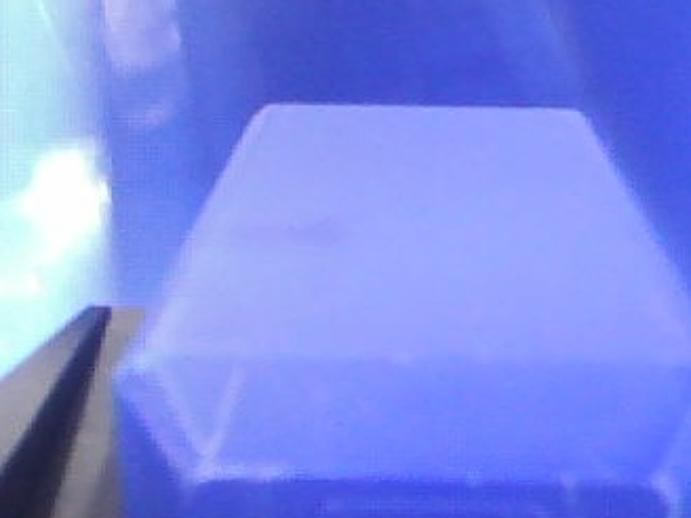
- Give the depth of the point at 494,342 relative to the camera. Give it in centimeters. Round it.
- That's 8 cm.
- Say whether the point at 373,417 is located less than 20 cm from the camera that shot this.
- yep
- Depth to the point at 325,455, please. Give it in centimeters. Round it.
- About 7 cm from the camera.
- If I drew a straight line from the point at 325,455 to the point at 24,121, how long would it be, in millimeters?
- I get 365 mm.
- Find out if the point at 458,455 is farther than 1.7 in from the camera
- yep
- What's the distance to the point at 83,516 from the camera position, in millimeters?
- I'd say 87 mm.
